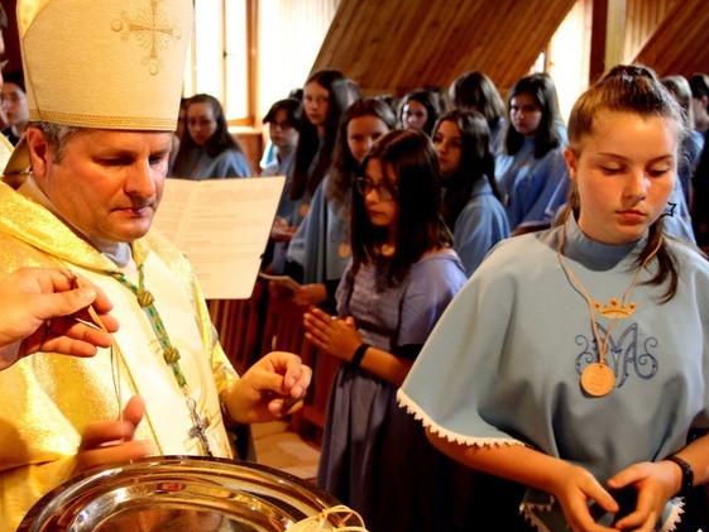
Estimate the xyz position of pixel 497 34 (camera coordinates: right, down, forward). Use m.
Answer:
(1.76, -2.86, 10.56)

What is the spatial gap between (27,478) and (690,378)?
133 centimetres

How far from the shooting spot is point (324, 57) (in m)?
10.1

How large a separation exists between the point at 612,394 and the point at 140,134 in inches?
43.2

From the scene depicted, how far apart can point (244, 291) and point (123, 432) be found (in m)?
1.36

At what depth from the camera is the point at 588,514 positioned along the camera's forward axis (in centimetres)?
171

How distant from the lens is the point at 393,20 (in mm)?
9875

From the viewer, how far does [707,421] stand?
1911mm

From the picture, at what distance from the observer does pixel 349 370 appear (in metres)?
3.11

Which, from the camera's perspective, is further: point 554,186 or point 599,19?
point 599,19

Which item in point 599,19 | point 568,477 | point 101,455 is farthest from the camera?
point 599,19

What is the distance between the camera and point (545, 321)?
1.88 m

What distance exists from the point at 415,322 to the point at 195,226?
0.86 m

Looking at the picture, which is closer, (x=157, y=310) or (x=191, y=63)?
(x=157, y=310)

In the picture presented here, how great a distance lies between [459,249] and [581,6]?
10.4 metres

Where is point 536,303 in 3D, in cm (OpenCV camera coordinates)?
(40, 8, 189)

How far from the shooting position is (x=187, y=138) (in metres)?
6.78

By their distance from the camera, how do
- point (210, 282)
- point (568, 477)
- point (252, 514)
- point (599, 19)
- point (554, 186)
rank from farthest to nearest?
point (599, 19), point (554, 186), point (210, 282), point (568, 477), point (252, 514)

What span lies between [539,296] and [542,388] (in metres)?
0.21

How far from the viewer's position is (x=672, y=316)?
1861mm

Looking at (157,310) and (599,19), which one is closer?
(157,310)

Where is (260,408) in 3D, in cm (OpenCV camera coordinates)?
(-19, 29, 172)

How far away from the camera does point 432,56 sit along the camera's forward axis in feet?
34.3
